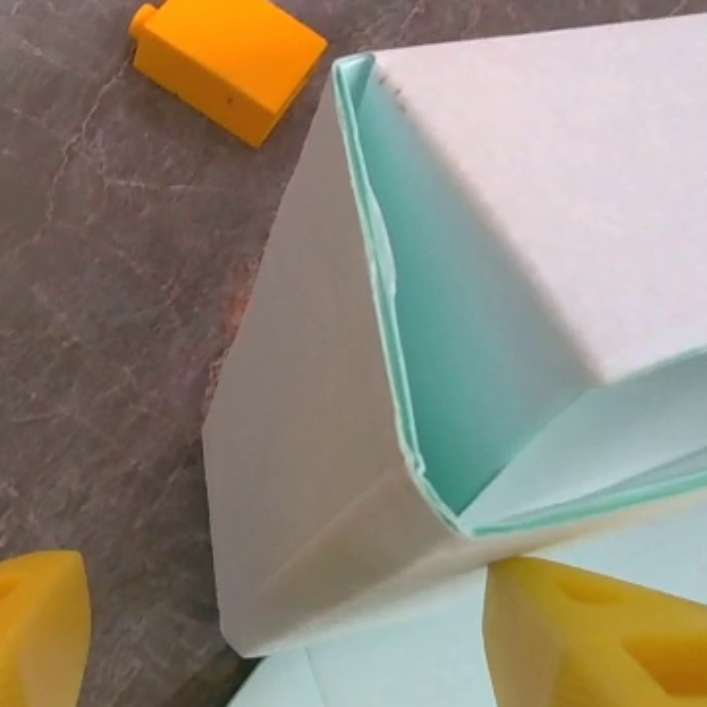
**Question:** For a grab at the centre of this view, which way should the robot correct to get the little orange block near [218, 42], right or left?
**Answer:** left

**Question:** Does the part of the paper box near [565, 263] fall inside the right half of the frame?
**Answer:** yes

